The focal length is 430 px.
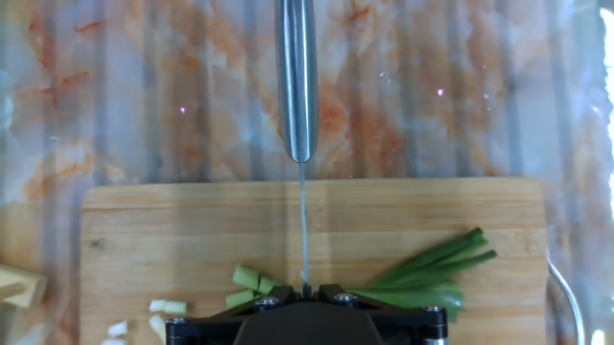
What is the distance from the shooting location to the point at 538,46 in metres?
0.347

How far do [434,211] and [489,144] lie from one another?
0.242ft

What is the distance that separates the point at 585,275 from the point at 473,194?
0.359 ft

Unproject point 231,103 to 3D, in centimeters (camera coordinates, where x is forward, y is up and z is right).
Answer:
(34.5, 6.0, -6.3)

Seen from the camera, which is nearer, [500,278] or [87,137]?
[500,278]

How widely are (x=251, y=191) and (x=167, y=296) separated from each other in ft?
0.319

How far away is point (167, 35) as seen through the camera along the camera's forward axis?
1.147ft

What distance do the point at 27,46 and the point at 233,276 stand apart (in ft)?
0.823

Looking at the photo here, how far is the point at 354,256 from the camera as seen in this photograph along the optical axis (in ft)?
1.040

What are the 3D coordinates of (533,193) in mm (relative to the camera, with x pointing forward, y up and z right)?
(321, -11, 164)

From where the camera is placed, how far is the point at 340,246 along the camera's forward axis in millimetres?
318

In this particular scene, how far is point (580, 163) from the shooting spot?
33.8 cm

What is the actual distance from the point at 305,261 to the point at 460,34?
21.8 cm

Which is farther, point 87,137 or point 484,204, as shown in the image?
point 87,137

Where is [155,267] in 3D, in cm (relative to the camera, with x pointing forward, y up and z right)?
(31.7, -6.5, -11.3)

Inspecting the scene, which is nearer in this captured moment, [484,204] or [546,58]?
[484,204]

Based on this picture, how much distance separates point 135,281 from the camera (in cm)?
31.6

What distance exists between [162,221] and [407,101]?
0.209 metres

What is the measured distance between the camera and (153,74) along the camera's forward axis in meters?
0.347

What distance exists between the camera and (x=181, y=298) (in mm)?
315

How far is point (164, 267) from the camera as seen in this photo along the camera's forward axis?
317 mm
